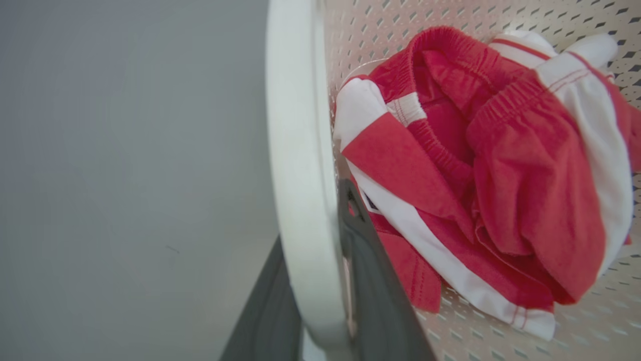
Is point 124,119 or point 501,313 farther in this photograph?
point 124,119

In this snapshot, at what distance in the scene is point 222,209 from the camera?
0.817 feet

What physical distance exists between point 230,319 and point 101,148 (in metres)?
0.219

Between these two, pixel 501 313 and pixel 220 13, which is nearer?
pixel 501 313

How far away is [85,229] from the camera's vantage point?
237mm

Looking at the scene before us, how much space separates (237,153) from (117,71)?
15.9cm

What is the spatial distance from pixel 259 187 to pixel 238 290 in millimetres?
104

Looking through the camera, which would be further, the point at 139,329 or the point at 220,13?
the point at 220,13

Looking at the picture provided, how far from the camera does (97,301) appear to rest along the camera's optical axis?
0.756ft

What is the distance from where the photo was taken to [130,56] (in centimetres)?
25.9

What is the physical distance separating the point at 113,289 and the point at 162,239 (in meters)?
0.068

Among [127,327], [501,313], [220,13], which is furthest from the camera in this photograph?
[220,13]

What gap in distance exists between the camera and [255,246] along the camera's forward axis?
9.75 inches

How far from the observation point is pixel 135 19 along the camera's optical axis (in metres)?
0.264

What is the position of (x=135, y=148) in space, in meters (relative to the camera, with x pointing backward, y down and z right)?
(-0.249, -0.023, -0.190)

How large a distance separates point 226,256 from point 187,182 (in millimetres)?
85

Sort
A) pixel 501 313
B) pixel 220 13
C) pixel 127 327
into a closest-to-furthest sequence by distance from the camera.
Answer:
1. pixel 501 313
2. pixel 127 327
3. pixel 220 13

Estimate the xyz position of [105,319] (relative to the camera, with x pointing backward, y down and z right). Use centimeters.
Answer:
(-22.9, 14.7, -21.2)

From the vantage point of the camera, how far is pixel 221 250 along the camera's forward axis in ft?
0.803

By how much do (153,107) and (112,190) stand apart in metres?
0.095

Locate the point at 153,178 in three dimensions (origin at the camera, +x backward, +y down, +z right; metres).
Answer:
(-0.247, 0.007, -0.170)

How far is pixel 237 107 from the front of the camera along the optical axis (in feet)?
0.857

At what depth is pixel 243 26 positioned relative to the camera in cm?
27.1
